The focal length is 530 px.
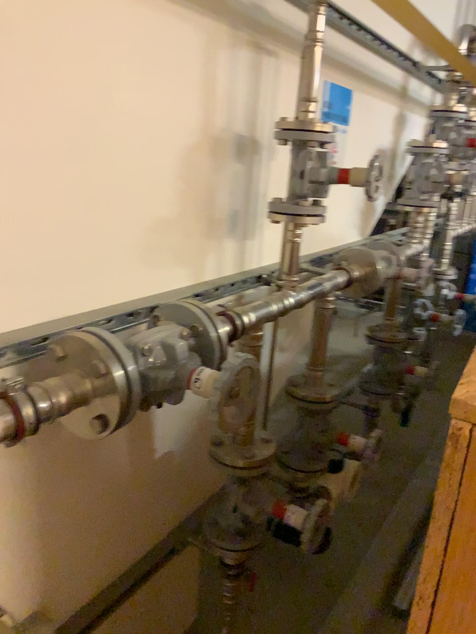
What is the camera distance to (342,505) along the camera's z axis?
247 cm

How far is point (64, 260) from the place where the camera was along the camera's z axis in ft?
3.09

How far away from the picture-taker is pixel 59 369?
2.69ft

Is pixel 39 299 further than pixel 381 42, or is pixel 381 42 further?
pixel 381 42

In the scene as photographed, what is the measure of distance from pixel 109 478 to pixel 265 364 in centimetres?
51

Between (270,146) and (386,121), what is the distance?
3.00 feet

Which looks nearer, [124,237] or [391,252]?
[124,237]

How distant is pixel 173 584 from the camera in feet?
5.00

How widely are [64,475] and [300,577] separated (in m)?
1.33

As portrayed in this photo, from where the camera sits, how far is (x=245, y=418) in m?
0.95

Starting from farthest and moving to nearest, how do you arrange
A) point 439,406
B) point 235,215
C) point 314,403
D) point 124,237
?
point 439,406 > point 314,403 > point 235,215 > point 124,237

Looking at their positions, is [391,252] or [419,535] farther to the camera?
[419,535]

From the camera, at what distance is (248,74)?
1.28 m

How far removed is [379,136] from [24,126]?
1.61 meters

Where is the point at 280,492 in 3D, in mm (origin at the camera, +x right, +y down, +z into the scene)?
(108, 457, 1320)

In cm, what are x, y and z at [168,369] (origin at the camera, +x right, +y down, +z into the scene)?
(-11, 9, 83)

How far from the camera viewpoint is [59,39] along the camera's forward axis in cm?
84

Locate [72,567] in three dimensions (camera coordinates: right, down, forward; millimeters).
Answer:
(-353, 550, 1131)

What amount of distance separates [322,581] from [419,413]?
164cm

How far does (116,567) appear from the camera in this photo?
126 cm

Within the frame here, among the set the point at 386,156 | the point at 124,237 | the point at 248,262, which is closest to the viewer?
the point at 124,237

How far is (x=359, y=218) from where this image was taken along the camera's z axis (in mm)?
2064

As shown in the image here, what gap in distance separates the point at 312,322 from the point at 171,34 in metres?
1.06
